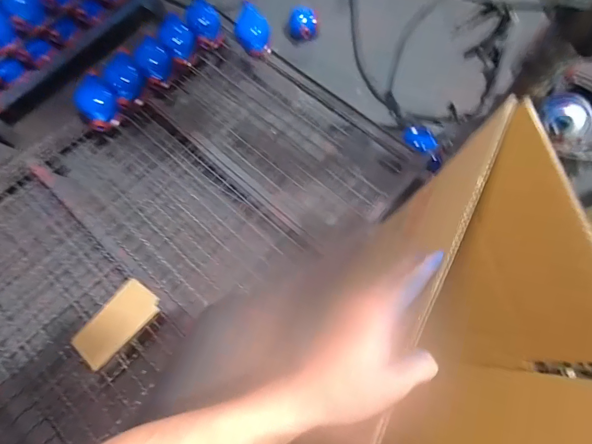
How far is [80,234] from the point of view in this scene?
779 millimetres

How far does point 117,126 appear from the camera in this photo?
33.82 inches

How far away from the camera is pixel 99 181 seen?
2.797 ft

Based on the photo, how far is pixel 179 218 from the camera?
0.846 meters

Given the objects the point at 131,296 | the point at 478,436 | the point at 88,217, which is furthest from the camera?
the point at 88,217

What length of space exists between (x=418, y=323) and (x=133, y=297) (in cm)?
58.8

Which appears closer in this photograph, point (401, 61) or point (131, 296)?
point (131, 296)

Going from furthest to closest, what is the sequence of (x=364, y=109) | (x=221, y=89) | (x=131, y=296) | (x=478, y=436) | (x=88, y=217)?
(x=364, y=109) → (x=221, y=89) → (x=88, y=217) → (x=131, y=296) → (x=478, y=436)

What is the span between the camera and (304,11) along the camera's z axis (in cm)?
108.4

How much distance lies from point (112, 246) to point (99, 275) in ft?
0.252

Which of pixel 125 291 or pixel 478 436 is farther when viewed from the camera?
pixel 125 291

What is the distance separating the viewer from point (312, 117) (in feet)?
3.016

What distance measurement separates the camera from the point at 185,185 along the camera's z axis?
86.4 cm

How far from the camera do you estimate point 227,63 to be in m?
0.955

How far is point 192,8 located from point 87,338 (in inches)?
30.58

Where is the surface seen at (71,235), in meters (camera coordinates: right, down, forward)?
(-0.488, 0.030, 0.794)

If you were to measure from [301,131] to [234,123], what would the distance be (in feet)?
0.600

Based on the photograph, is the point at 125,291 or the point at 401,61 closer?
the point at 125,291

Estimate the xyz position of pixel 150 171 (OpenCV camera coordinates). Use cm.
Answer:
(-34.5, -12.0, 86.8)

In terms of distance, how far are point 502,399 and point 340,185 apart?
0.511m

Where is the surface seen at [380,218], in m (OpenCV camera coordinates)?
(0.177, -0.007, 0.773)

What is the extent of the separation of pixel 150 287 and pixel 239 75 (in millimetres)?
581

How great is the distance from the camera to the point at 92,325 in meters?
0.687
